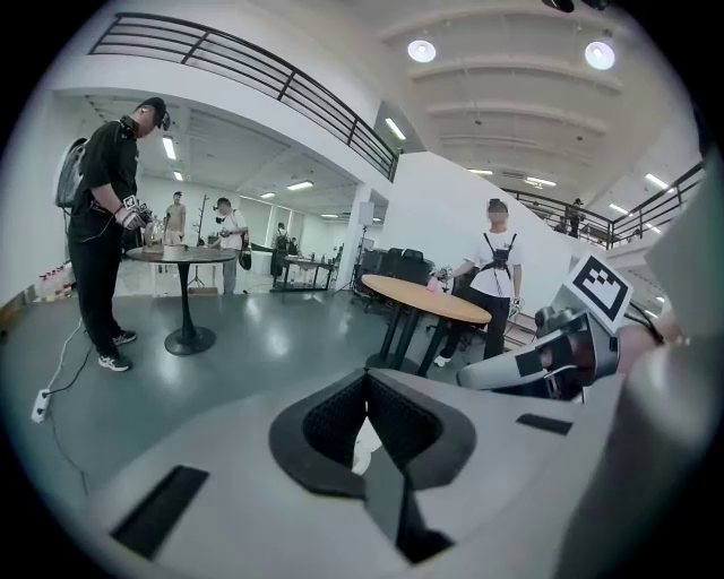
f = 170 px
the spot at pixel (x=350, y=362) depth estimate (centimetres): 138
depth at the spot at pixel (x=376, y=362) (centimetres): 144
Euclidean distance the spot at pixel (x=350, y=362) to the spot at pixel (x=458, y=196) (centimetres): 347
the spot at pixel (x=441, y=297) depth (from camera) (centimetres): 125
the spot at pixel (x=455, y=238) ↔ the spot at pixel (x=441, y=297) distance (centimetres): 229
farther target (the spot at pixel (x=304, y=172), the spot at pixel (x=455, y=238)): spot at pixel (x=304, y=172)
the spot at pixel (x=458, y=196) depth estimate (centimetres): 285
